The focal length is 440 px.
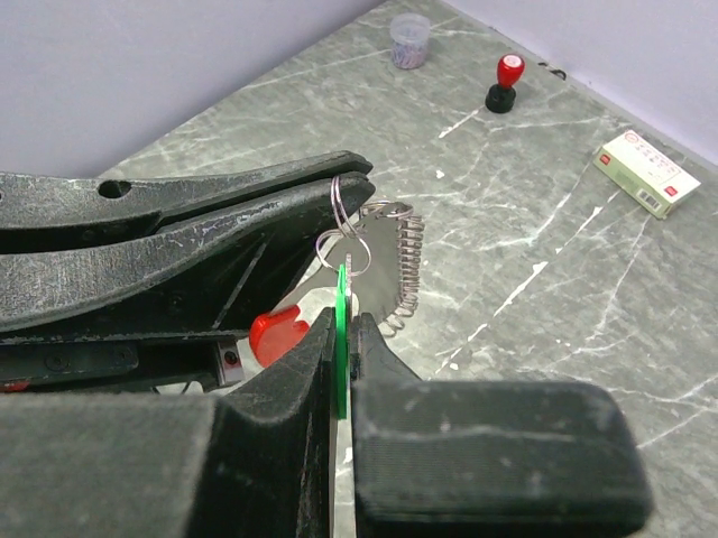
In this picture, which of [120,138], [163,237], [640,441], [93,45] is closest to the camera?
[163,237]

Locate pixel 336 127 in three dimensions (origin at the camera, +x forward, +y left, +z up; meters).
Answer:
(0.636, 0.045, 0.200)

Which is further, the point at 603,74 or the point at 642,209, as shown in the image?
the point at 603,74

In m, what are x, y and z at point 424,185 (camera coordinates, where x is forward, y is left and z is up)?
(0.587, -0.076, 0.107)

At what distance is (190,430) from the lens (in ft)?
0.106

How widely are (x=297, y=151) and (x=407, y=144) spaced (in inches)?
6.08

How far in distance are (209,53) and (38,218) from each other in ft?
1.957

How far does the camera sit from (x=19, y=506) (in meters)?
0.029

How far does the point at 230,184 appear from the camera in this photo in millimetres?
141

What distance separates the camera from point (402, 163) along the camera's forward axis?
60.5 centimetres

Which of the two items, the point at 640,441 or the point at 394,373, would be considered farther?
the point at 640,441

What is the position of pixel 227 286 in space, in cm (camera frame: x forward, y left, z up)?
(15.6, 5.0, -0.7)

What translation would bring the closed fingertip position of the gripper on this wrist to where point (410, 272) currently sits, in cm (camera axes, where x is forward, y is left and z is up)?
(2.1, -1.9, 1.4)

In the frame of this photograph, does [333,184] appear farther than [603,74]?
No

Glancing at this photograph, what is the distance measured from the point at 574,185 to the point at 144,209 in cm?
57.1

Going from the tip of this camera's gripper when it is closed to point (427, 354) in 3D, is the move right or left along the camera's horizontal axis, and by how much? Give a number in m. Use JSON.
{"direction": "right", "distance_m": 0.070}

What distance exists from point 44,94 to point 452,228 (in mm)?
513

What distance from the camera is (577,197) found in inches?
22.58

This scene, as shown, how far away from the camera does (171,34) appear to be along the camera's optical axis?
0.571 metres

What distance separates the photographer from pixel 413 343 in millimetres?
492

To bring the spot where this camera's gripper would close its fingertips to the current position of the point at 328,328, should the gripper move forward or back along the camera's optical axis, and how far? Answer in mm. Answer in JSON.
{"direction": "back", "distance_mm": 27}

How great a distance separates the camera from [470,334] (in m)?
0.495

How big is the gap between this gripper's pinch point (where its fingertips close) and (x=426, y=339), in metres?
0.357

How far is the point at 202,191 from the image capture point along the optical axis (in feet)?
0.461

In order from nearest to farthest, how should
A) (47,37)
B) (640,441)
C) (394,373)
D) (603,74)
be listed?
(394,373)
(640,441)
(47,37)
(603,74)

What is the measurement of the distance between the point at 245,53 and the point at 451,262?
452 millimetres

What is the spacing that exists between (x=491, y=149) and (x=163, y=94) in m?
0.468
